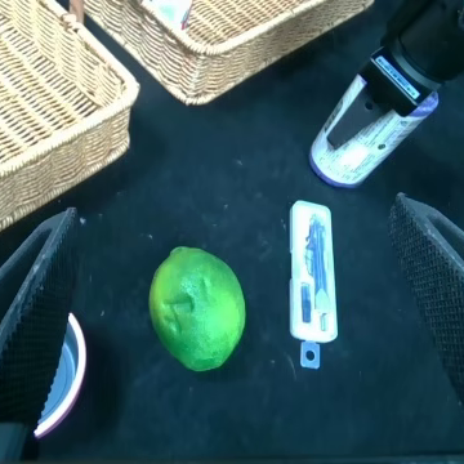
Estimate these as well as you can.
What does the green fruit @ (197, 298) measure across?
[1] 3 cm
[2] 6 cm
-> 2
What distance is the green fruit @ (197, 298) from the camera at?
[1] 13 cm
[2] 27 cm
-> 2
